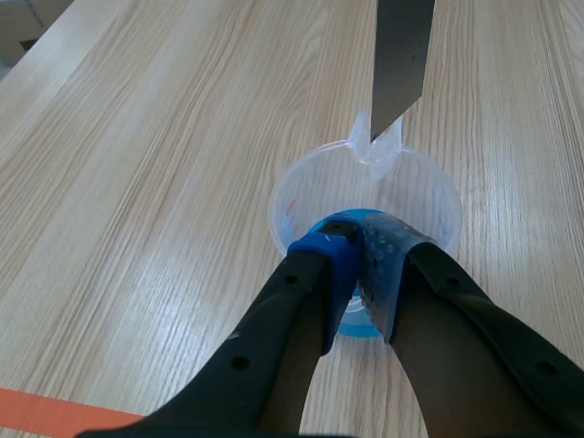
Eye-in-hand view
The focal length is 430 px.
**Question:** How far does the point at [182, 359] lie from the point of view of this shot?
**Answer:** 26.2 centimetres

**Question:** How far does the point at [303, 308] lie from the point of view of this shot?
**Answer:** 8.1 centimetres

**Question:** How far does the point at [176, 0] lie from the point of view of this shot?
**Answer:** 54.4 centimetres

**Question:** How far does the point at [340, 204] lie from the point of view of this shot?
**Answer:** 25.6 centimetres

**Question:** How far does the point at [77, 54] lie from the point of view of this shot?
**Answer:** 49.1 centimetres

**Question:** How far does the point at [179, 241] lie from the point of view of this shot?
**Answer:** 31.7 centimetres

